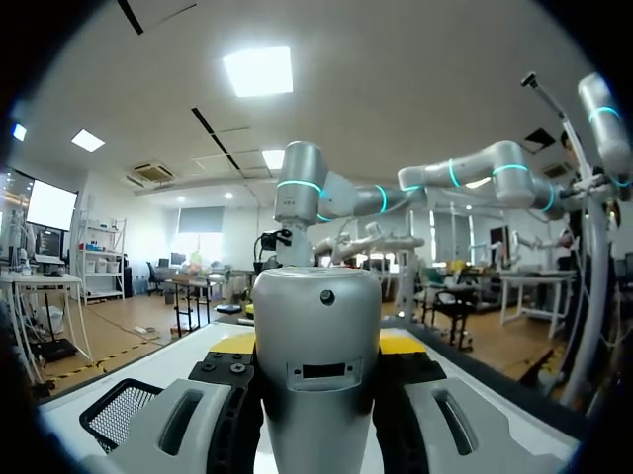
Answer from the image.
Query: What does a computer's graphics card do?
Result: It processes and renders the images shown on the screen.
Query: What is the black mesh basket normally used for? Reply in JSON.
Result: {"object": "black mesh basket", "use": "holding and organizing small items"}
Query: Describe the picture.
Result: A wide-angle view over a gripper shows a white table with a black mesh basket, silver robot arms with glowing blue rings, and a bright lab with desks and shelves behind.
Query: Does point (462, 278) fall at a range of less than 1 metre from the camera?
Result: No
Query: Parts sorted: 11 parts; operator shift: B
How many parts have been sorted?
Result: 11 parts
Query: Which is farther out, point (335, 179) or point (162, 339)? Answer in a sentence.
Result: Point (162, 339) is further.
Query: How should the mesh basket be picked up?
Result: Grip it gently by its rim and keep it level so nothing inside spills out.
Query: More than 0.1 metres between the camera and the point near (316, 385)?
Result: No
